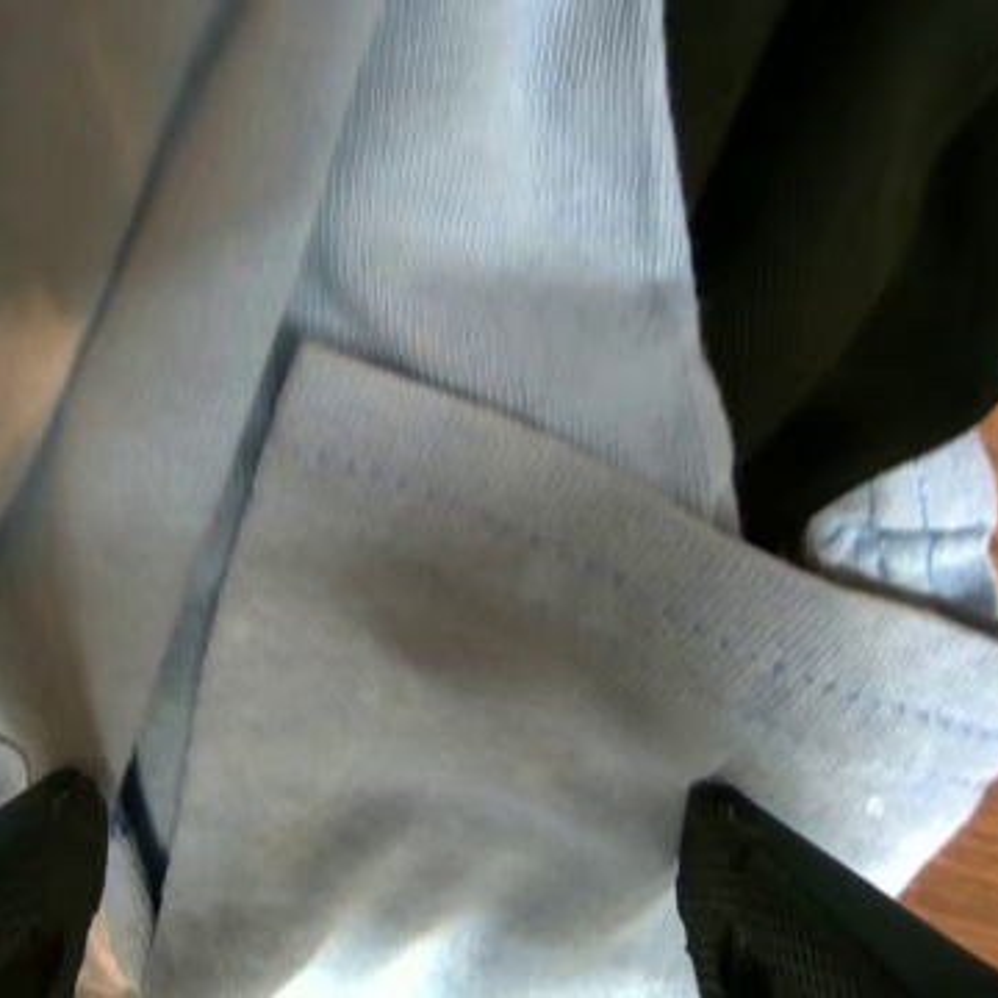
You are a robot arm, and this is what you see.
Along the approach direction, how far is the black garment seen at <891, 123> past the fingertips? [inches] 1
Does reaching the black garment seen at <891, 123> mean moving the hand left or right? right
